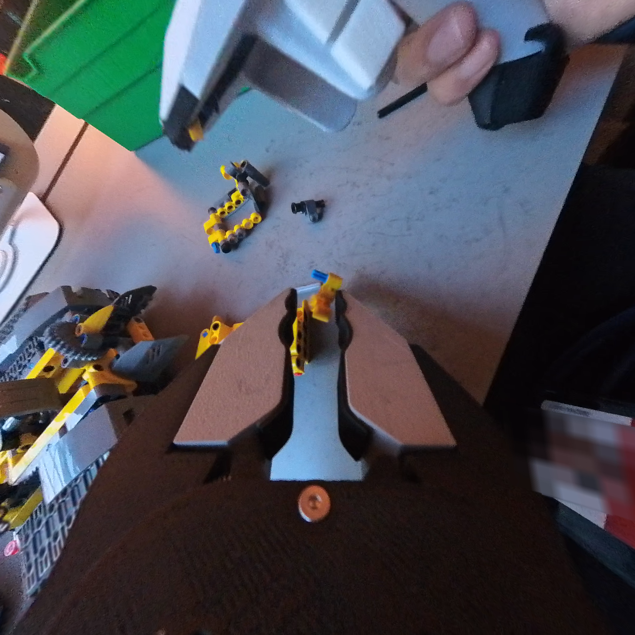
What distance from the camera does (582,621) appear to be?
0.132ft

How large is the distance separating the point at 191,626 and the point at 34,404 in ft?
0.593

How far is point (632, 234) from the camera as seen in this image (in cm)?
18.5

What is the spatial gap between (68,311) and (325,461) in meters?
0.192

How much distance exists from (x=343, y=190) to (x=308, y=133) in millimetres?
70

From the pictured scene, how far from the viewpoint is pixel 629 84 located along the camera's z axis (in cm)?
62.3

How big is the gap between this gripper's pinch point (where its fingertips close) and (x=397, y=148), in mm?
116

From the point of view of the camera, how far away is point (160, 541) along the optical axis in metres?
0.045

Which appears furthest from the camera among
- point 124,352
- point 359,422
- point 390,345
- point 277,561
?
point 124,352

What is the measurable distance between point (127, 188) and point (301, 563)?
1.270ft

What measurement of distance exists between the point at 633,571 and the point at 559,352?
111 millimetres

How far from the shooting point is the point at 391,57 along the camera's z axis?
0.087m

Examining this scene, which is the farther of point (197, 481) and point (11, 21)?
point (11, 21)

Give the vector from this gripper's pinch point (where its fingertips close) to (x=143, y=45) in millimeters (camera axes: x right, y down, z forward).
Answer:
(-143, -208, 66)

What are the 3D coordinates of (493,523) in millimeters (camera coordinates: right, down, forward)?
(33, 39, 50)

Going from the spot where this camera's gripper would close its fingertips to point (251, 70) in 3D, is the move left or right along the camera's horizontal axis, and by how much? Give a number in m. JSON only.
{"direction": "left", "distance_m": 0.025}

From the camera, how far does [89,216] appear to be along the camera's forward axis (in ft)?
1.062

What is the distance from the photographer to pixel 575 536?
0.442 feet

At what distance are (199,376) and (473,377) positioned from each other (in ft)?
0.400

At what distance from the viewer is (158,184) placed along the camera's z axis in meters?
0.283

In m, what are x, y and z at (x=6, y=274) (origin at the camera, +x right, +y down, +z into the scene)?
(-0.411, -0.056, 0.351)

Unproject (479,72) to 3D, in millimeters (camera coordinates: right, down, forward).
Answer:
(70, -105, 115)

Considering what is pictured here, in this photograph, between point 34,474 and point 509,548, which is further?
point 34,474

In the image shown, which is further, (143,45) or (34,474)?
(143,45)

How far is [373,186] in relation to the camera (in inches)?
7.04

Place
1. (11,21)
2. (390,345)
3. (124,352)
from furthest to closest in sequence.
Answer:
(11,21) → (124,352) → (390,345)

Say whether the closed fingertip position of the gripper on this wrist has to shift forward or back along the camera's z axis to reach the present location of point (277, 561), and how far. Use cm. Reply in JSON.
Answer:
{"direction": "back", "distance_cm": 10.9}
